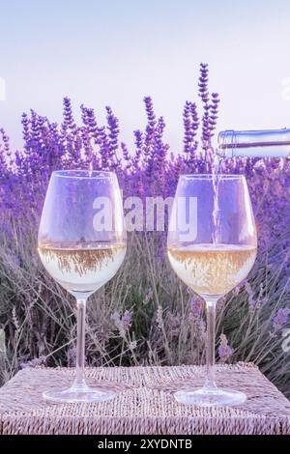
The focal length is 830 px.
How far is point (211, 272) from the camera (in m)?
1.022
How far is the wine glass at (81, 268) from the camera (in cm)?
100.0
